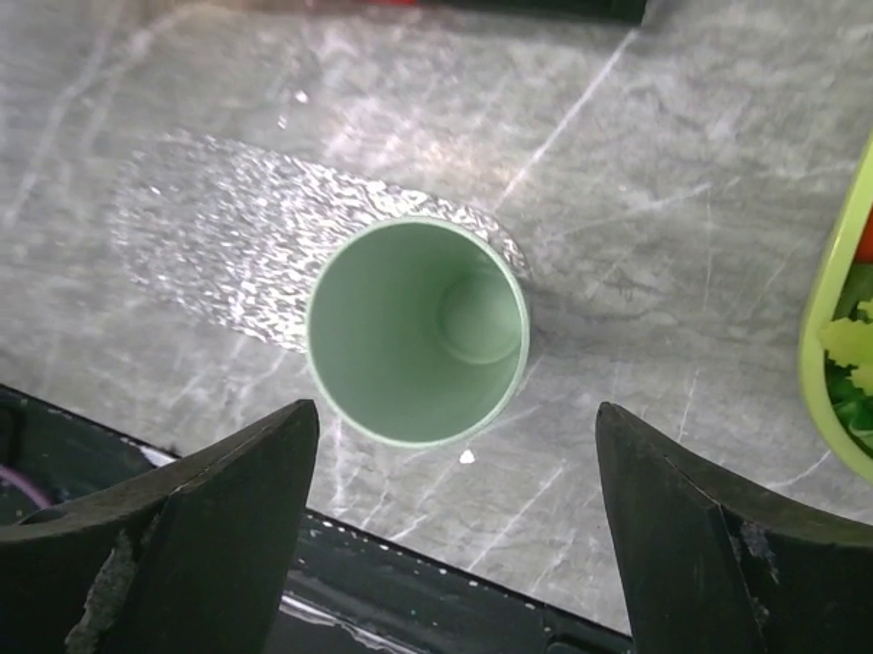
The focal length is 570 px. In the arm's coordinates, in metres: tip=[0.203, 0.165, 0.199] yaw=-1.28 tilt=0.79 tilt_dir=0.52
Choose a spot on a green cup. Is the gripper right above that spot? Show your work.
Green cup: at (416, 314)
Going straight down, the gripper lands at: (543, 341)
Gap right in the image ≈ -0.065 m
Gap up in the image ≈ 0.017 m
Image right, in the arm's axes = (cos(yaw), sin(yaw)) = (cos(-1.28), sin(-1.28)) = (0.287, -0.958)
Image up, in the arm's axes = (-sin(yaw), cos(yaw)) = (0.958, 0.287)
Move = gap right * image right + gap up * image up = -0.065 * (0.287, -0.958) + 0.017 * (0.958, 0.287) = (-0.002, 0.067) m
New position = tip + move = (0.203, 0.165) + (-0.002, 0.067) = (0.201, 0.232) m
Distance to move = sqrt((-0.002)^2 + 0.067^2) = 0.067 m
Lined up (within 0.02 m)? 0.067 >= 0.02, so no
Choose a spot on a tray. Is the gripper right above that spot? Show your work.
Tray: at (847, 232)
Going straight down, the gripper lands at: (543, 341)
Gap right in the image ≈ 0.130 m
Gap up in the image ≈ 0.054 m
Image right, in the arm's axes = (cos(yaw), sin(yaw)) = (cos(-1.28), sin(-1.28)) = (0.287, -0.958)
Image up, in the arm's axes = (-sin(yaw), cos(yaw)) = (0.958, 0.287)
Move = gap right * image right + gap up * image up = 0.130 * (0.287, -0.958) + 0.054 * (0.958, 0.287) = (0.089, -0.109) m
New position = tip + move = (0.203, 0.165) + (0.089, -0.109) = (0.292, 0.056) m
Distance to move = sqrt(0.089^2 + (-0.109)^2) = 0.141 m
Lined up (within 0.02 m)? 0.141 >= 0.02, so no
